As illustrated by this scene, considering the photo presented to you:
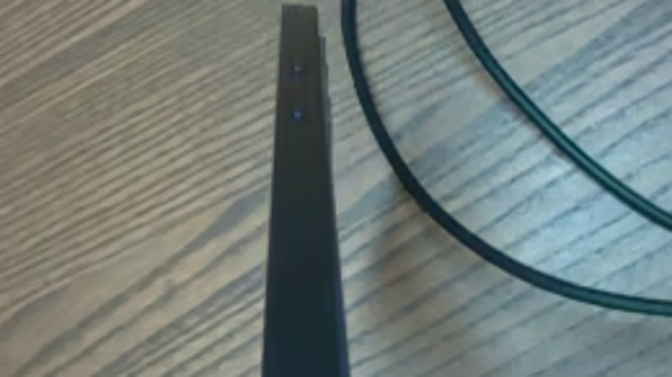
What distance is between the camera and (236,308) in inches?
12.06

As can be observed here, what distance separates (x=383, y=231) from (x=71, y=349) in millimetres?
131

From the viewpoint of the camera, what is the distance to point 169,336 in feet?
1.02

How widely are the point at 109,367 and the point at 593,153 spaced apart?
19.3cm

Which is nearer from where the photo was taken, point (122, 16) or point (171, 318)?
point (171, 318)

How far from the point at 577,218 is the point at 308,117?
17.3 centimetres

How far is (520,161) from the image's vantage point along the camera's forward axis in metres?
0.29

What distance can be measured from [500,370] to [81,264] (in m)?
0.17

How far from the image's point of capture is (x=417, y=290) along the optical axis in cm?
28.9

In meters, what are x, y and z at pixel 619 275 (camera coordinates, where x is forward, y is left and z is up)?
(0.272, -0.092, -0.028)

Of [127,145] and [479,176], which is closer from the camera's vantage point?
[479,176]

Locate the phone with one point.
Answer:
[298, 308]

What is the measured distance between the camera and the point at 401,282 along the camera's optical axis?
291mm

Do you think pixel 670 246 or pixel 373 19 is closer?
pixel 670 246

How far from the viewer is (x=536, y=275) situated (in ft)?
0.91

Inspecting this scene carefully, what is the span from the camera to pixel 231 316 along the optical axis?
30.6 cm

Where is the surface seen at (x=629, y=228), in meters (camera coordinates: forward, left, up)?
(0.274, -0.096, -0.013)

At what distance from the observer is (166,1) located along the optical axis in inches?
13.52
